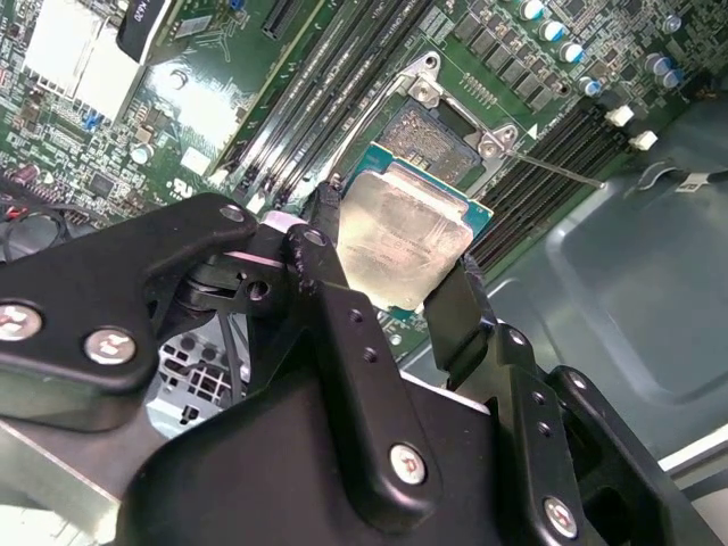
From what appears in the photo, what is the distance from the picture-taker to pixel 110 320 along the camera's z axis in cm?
6.3

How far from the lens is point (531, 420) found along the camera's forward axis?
85mm

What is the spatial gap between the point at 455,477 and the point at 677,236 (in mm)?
188

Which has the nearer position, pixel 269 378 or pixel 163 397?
pixel 269 378

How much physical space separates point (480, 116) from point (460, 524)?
207 millimetres

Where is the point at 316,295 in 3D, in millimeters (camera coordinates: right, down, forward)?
(-9, 5, 88)

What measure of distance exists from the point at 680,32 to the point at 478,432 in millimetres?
229

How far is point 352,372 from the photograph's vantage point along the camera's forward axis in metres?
0.072

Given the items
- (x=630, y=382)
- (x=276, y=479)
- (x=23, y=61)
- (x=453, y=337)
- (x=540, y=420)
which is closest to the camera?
(x=276, y=479)

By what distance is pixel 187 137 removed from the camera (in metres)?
0.237

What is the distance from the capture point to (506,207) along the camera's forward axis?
0.839 feet

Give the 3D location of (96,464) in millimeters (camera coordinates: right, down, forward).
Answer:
(-33, 24, 55)

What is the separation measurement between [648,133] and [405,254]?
15.8cm

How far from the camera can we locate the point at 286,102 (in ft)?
0.736

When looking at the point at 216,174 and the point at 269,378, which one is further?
the point at 216,174

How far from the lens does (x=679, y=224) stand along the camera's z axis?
0.668ft

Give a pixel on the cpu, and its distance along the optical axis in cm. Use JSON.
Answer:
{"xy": [399, 224], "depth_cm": 14.1}

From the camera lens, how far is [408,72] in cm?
21.8
